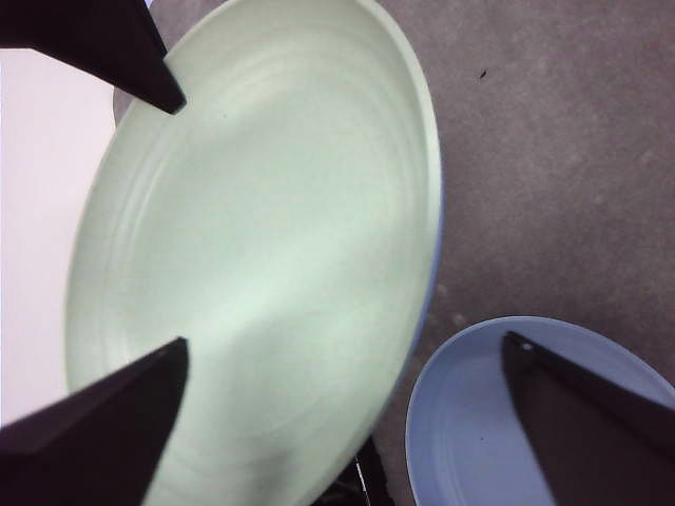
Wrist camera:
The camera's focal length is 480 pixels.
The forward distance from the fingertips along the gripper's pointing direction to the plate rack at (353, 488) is 0.19 m.
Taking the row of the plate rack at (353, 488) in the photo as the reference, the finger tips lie above it.
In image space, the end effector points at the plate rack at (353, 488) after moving down.
